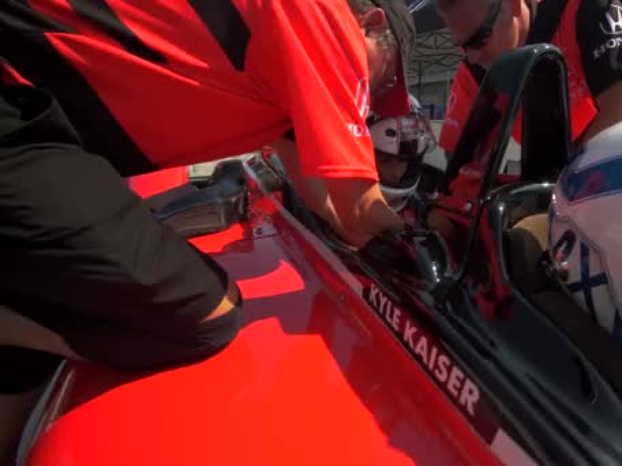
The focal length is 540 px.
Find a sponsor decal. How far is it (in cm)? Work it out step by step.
Location: (427, 352)
Endpoints: (368, 288), (476, 413)
Size in pixels = √((476 - 368)² + (413 - 288)²) = 165 px
True size ≈ 27.9 cm
Depth = focal length × true size / size in pixels = 540 × 27.9 / 165 = 91.3 cm
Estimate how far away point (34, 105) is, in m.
0.934
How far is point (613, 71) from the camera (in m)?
1.500
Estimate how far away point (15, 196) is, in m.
0.882
